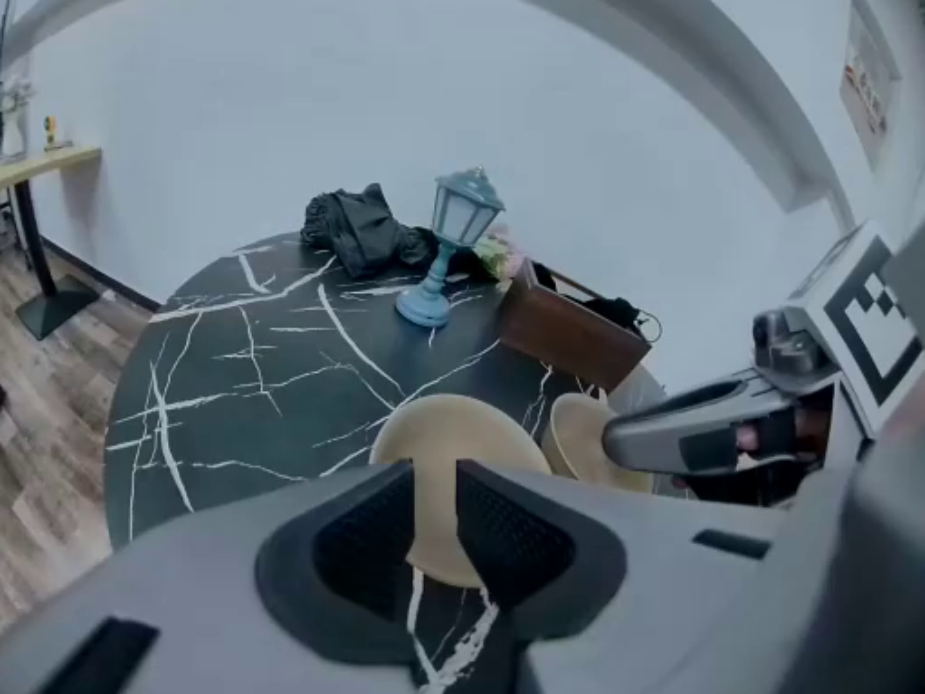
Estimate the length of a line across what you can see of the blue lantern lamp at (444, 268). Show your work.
Real size: about 19.1 cm
Opposite edges: (425, 325), (479, 167)
Size in pixels = sqrt((479 - 425)^2 + (325 - 167)^2) = 167 px
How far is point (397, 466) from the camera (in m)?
0.10
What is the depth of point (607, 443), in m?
0.14
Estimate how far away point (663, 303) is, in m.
0.66
